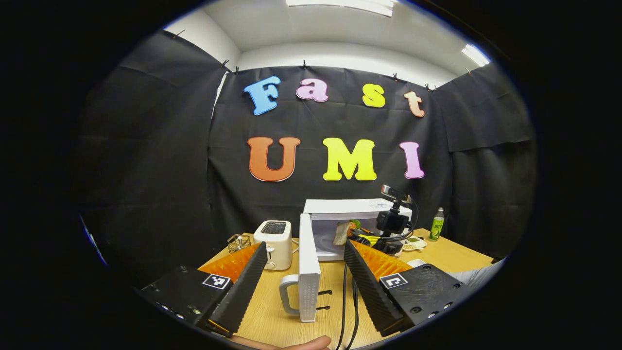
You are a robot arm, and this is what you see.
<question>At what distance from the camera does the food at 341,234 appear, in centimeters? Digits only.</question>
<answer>51.2</answer>
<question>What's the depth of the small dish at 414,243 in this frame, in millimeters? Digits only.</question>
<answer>603</answer>
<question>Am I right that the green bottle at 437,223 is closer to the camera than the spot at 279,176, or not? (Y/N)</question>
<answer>Y.</answer>
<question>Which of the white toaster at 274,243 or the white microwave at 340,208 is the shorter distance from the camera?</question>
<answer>white toaster</answer>
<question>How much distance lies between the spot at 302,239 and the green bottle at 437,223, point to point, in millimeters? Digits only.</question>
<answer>751</answer>
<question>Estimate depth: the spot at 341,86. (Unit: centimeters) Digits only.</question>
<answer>97.7</answer>
